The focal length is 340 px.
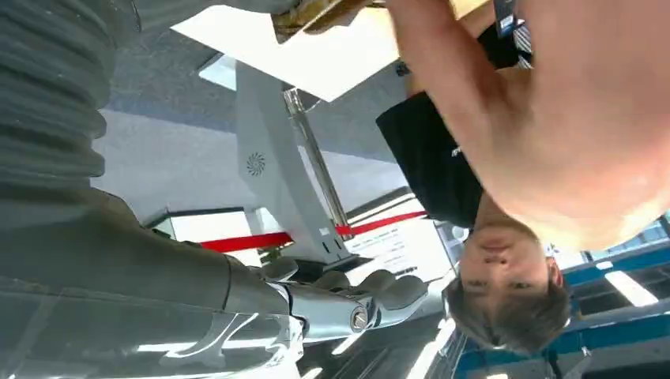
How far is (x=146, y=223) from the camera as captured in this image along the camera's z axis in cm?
318.0

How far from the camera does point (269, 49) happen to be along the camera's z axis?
1.198 feet

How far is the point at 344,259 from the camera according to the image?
1.323 meters
